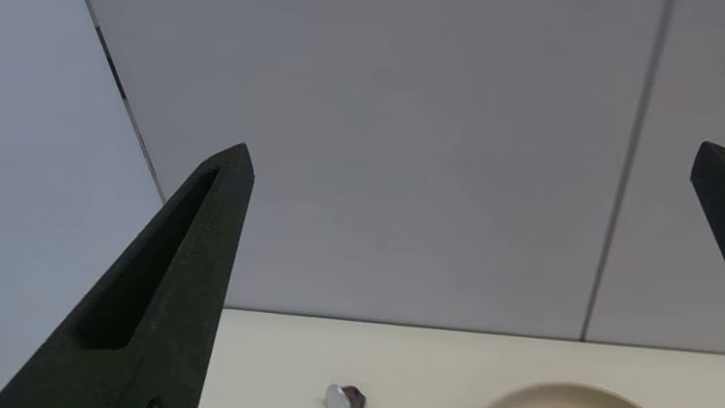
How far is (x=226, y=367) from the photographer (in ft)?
2.010

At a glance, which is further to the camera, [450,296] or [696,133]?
[450,296]

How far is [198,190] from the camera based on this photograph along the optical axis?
10.7cm

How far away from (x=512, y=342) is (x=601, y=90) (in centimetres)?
28.8

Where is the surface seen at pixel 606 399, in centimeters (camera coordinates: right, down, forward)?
(22.0, 17.6, 50.6)

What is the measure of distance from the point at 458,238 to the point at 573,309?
145mm

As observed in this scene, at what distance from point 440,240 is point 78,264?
1.046ft

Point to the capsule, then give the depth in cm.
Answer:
(344,403), 54.5 cm

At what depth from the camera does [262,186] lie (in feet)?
1.845

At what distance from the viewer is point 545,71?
0.433 meters

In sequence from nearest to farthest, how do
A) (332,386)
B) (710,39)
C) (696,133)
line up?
(710,39) → (696,133) → (332,386)

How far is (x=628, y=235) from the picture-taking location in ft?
1.653

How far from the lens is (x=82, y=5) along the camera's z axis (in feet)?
1.623

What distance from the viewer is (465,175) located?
19.89 inches

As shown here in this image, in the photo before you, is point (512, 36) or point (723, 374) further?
point (723, 374)

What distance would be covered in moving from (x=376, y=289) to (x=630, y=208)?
0.868 feet

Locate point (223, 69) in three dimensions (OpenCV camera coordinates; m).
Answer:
(-0.113, -0.111, 0.496)

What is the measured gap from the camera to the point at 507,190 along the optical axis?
1.659 ft
